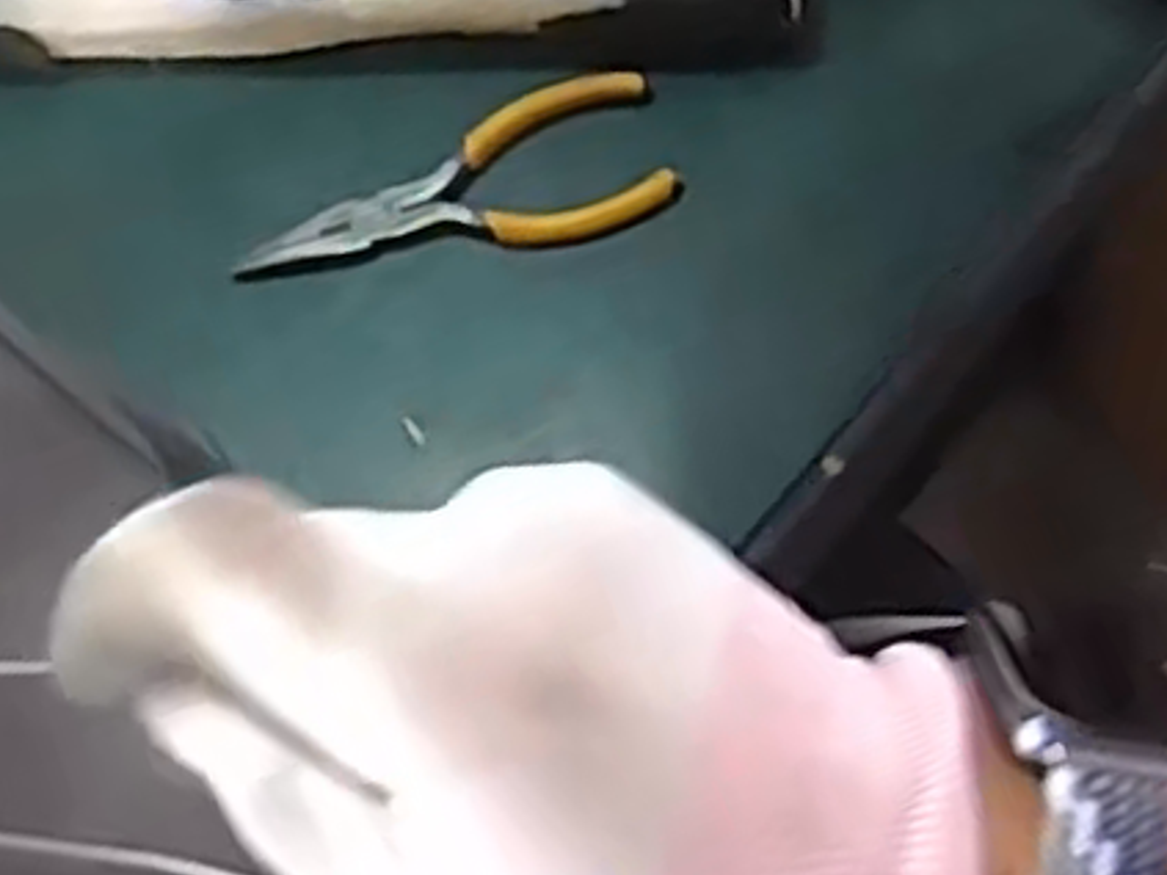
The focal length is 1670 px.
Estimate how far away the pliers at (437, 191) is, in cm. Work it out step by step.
Edges: (235, 274), (683, 182)
True size parallel to the image plane ≈ 12.8 cm
Size in the image = √((683 - 235)² + (274 - 182)²) = 457 px
Distance from the camera = focal length × true size / size in the image = 1670 × 12.8 / 457 = 46.8 cm
